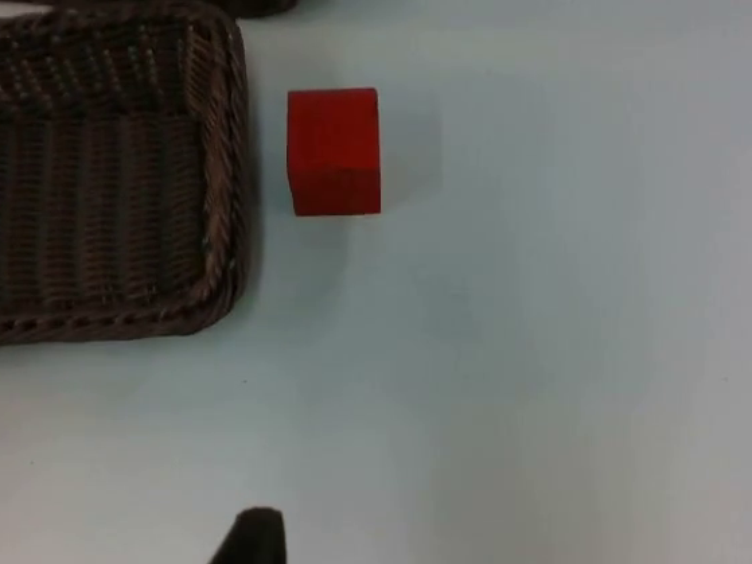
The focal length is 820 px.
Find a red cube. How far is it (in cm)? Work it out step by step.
Position in the image: (335, 152)
Endpoints: (331, 91), (335, 215)
Apparent size = √((335 − 331)² + (215 − 91)²) = 124 px
Physical size ≈ 6.5 cm
Distance from the camera = focal length × physical size ÷ apparent size = 820 × 6.5 ÷ 124 = 43.0 cm
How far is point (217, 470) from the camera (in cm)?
40.8
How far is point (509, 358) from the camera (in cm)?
41.6
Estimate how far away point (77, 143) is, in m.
0.474
